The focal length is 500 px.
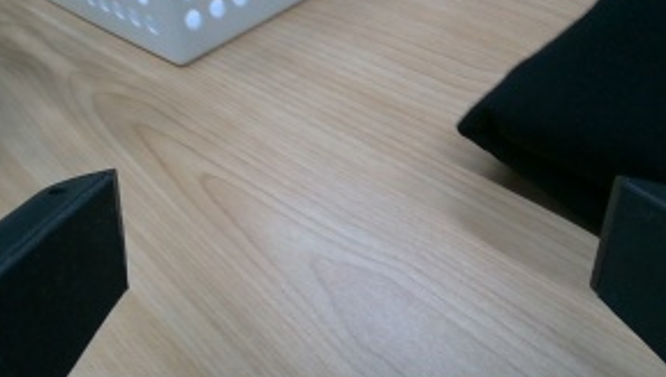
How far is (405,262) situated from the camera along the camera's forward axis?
159mm

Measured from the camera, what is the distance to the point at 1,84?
24.8 centimetres

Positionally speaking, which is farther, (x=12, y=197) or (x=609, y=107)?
(x=12, y=197)

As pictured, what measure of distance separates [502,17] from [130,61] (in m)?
0.198

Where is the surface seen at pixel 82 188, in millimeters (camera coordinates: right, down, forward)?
(-42, 0, 81)

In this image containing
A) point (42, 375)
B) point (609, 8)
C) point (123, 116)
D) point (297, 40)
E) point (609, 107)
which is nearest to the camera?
point (42, 375)

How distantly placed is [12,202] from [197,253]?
84 mm

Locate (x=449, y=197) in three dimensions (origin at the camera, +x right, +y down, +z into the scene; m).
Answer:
(0.040, 0.003, 0.178)

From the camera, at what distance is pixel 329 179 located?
0.613 feet

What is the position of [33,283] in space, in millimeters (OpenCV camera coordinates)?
(-40, 13, 65)

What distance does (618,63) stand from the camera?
6.53 inches

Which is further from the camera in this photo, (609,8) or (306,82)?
(306,82)

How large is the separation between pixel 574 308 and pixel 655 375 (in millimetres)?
23

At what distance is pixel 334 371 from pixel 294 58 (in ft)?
0.529

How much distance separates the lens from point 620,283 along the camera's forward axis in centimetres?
9.2

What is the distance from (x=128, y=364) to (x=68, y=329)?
7.4 cm

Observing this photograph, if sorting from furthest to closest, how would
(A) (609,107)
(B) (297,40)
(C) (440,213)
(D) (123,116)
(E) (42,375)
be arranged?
(B) (297,40) → (D) (123,116) → (C) (440,213) → (A) (609,107) → (E) (42,375)

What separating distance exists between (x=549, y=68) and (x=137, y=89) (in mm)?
181

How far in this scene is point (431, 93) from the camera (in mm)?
221

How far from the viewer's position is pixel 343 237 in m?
0.167

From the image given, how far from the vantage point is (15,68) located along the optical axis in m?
0.260

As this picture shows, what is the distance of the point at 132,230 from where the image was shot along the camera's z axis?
0.572 ft

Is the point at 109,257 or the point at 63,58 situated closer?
the point at 109,257
